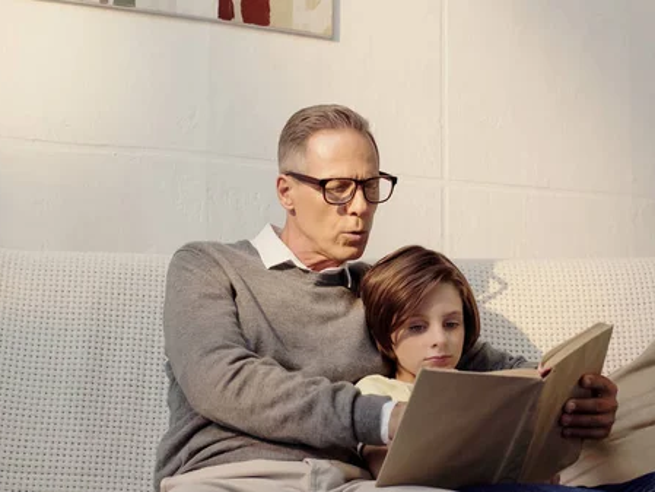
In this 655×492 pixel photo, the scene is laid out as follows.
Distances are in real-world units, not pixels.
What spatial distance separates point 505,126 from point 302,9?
637 millimetres

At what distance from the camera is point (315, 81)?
2.60 metres

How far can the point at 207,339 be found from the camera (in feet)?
5.22

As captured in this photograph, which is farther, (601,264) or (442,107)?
(442,107)

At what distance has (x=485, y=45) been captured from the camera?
110 inches

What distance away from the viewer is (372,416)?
144 centimetres

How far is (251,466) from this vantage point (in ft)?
4.98

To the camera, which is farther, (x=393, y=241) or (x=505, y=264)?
(x=393, y=241)

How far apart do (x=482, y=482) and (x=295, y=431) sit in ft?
0.90

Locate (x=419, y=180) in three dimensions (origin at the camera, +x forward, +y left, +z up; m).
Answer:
(2.67, -0.24, 0.17)

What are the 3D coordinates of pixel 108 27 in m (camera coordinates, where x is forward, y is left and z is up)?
(2.40, 0.50, 0.50)

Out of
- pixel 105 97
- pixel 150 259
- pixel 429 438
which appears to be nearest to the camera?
pixel 429 438

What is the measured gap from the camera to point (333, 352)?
1.73 m

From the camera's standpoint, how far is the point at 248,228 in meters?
2.50

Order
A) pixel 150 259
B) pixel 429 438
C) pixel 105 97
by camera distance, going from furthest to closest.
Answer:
pixel 105 97 → pixel 150 259 → pixel 429 438

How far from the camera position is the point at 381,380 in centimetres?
167

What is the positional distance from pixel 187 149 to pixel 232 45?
0.28m

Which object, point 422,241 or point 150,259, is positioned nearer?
point 150,259

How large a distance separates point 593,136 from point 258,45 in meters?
1.00

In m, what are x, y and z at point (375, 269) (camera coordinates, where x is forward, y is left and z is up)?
(1.78, -0.08, -0.04)

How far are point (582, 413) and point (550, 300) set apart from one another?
1.64ft

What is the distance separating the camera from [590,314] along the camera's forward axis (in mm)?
2107

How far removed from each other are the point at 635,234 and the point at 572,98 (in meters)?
0.42
